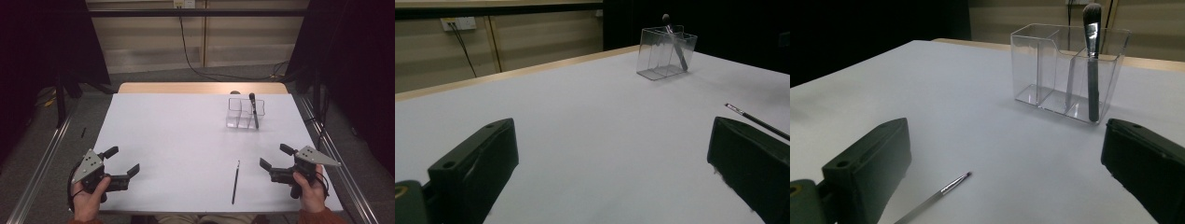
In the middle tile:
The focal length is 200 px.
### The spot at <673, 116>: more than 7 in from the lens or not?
Yes

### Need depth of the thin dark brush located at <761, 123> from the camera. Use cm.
31.7 cm

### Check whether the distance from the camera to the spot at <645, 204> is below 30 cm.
Yes

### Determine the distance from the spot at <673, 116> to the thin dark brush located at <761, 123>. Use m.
0.137 m

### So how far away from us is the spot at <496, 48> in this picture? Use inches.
55.4 in

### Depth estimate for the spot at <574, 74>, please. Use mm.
466 mm

